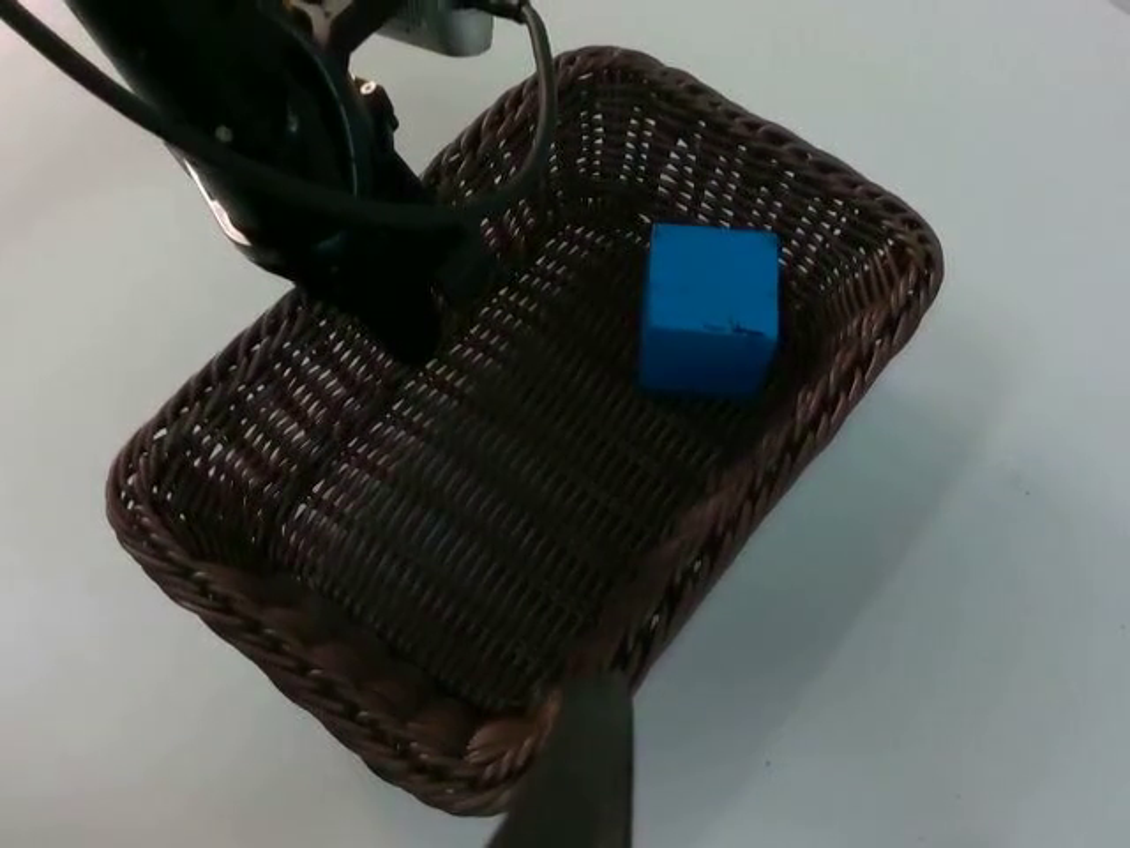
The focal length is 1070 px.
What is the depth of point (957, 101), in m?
0.545
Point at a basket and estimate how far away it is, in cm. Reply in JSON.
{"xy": [436, 543], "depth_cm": 42.9}
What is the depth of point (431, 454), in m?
0.447
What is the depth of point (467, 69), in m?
0.553
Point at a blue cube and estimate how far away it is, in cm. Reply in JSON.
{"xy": [712, 317], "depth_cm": 40.6}
